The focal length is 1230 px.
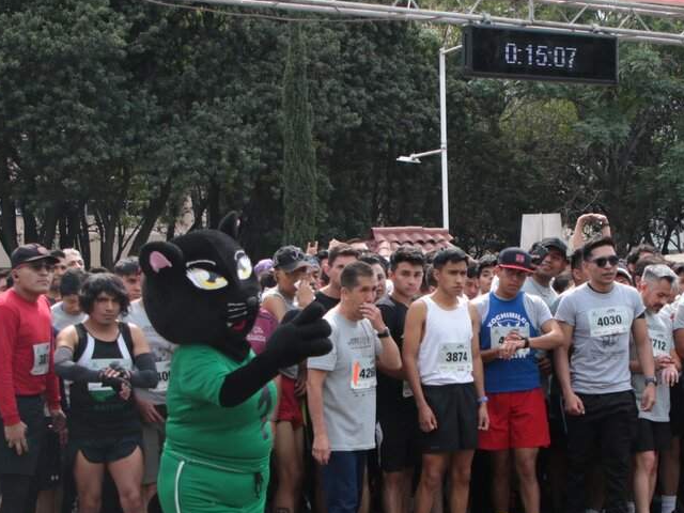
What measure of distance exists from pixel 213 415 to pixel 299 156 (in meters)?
22.8

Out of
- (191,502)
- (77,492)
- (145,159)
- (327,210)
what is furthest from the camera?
(327,210)

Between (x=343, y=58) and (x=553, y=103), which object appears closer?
(x=343, y=58)

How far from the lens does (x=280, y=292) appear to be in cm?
808

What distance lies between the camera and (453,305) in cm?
792

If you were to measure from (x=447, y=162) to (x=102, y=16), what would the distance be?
11.3 metres

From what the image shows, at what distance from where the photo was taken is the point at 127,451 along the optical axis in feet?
23.6

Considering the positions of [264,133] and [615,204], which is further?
[615,204]

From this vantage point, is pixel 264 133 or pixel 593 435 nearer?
pixel 593 435

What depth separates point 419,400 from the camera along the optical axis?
7592mm

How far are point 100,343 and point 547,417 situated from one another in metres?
3.27

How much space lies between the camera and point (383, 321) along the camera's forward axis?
25.2ft

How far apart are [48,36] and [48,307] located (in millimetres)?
16805

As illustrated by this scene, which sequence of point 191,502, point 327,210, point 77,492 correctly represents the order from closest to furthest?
point 191,502
point 77,492
point 327,210

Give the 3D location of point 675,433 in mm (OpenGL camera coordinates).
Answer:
(2499, -1322, -9035)

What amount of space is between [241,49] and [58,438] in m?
20.1

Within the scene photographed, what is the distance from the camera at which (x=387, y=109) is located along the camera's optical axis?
30.1m

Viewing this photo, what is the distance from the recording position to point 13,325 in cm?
741

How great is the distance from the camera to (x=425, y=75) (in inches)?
1236

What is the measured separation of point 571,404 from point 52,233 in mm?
21150

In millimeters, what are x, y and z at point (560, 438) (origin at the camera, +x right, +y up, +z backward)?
(1603, -1337, -8925)

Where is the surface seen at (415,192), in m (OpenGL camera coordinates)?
(1.97, 1.70, -33.16)

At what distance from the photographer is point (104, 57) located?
24593mm
